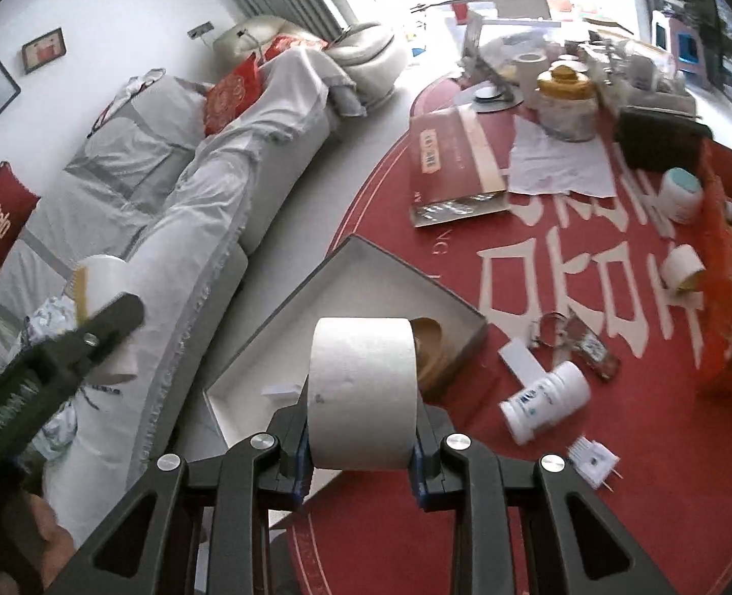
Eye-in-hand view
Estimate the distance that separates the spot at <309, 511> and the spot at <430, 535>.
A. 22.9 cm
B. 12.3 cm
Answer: B
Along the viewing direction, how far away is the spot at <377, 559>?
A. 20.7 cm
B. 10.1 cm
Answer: A
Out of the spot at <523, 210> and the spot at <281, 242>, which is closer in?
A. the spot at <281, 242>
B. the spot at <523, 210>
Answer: B
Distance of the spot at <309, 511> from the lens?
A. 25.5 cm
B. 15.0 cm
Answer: A
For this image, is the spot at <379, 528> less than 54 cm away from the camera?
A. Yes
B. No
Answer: A
